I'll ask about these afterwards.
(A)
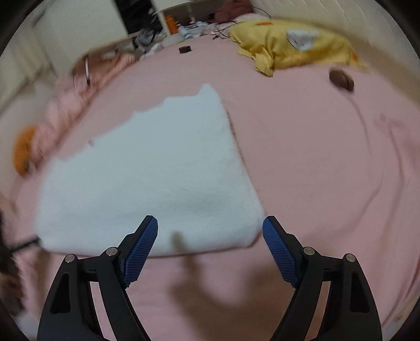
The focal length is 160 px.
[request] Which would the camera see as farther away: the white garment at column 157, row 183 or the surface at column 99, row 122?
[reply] The surface at column 99, row 122.
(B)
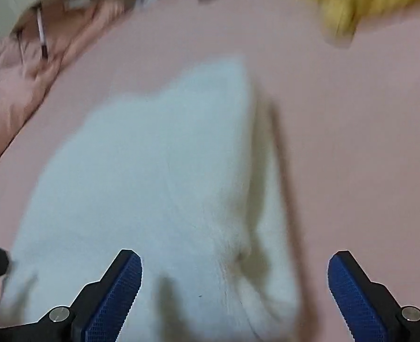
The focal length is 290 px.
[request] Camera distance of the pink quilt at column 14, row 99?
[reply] 68.1 centimetres.
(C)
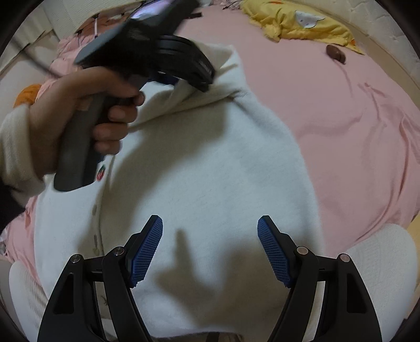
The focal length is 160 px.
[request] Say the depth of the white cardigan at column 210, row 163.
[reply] 16.9 centimetres.
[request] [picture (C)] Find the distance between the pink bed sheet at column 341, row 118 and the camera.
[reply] 17.1 centimetres.
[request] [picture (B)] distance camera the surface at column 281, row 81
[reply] 29.5 centimetres.
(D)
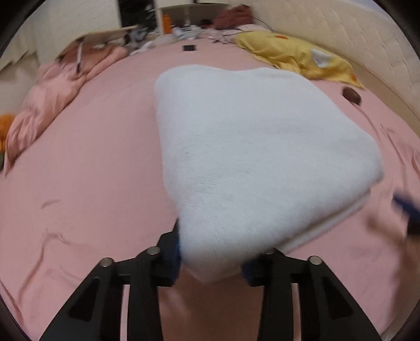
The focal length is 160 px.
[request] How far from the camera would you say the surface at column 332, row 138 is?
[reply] 11.0 centimetres.
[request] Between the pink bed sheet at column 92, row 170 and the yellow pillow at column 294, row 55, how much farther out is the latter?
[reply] 12.9 centimetres.
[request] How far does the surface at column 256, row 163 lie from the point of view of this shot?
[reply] 9.2 centimetres.
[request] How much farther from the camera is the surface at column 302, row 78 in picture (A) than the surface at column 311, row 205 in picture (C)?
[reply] 14.8 centimetres.
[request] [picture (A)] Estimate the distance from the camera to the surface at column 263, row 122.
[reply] 21.6 centimetres.
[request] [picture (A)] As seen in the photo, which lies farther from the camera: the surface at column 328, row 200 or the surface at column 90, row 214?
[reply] The surface at column 90, row 214.
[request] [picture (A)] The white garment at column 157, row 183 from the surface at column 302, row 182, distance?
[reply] 16.2 centimetres.
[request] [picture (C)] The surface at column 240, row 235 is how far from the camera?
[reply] 13.4 centimetres.
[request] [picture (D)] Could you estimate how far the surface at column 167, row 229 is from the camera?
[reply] 13.8 centimetres.
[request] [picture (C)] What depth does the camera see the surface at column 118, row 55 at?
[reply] 6.9 centimetres.
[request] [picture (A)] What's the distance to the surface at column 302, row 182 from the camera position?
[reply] 15.0 centimetres.
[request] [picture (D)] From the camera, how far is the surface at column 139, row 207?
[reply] 15.3 centimetres.
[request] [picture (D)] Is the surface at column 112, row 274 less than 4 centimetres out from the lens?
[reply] No.
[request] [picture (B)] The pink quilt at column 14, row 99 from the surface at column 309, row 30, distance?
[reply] 77.8 centimetres.
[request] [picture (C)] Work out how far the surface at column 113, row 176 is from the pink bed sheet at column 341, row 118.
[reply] 33.7 centimetres.
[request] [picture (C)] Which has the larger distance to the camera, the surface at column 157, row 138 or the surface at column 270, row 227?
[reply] The surface at column 157, row 138.
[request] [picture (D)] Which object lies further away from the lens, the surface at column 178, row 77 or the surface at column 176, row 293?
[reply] The surface at column 178, row 77.
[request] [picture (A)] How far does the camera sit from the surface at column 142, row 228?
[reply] 9.4 centimetres.
